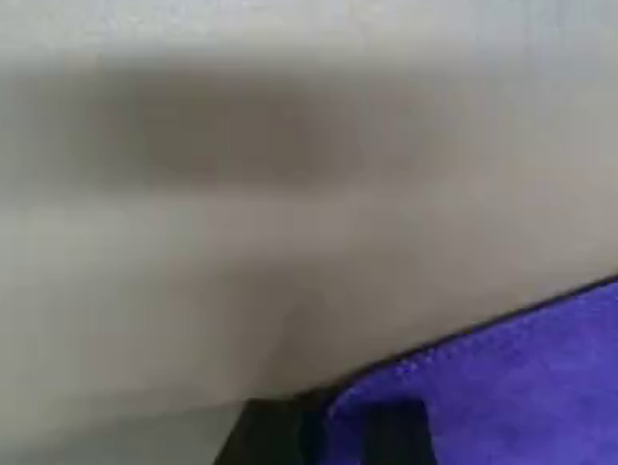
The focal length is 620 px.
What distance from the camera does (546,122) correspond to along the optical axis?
0.498 feet

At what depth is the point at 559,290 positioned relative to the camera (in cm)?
16.5

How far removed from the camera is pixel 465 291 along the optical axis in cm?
16.3

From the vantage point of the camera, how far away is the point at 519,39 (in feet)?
0.477

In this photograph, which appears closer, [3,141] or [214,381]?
[3,141]

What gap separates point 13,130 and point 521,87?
11.9cm

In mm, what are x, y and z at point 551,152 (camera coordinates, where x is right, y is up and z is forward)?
(63, 21, 154)

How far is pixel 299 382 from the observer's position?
0.168 m

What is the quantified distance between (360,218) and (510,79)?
0.166ft

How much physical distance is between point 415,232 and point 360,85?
4.0 cm

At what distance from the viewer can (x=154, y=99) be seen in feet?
0.476

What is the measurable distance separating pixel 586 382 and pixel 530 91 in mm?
84

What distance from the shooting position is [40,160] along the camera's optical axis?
148 mm

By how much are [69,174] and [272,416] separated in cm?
7.2

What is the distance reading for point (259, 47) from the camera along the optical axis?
143 millimetres

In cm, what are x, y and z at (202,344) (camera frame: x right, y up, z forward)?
(-2.7, -2.9, 16.3)

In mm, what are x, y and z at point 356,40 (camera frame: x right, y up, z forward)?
(11, 45, 144)

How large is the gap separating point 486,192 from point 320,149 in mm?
44

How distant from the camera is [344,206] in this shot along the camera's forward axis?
6.10 inches
